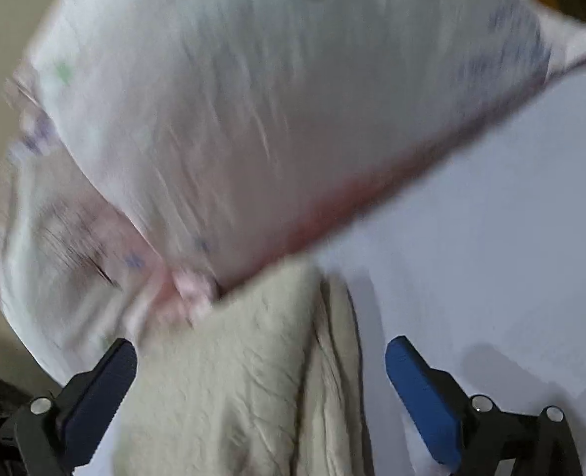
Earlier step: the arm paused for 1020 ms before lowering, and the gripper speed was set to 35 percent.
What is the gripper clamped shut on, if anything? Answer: Nothing, its fingers are open
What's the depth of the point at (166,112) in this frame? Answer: Approx. 16.6 centimetres.
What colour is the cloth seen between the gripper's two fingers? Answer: Beige
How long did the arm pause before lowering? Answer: The arm paused for 1020 ms before lowering.
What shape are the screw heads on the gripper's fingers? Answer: Round
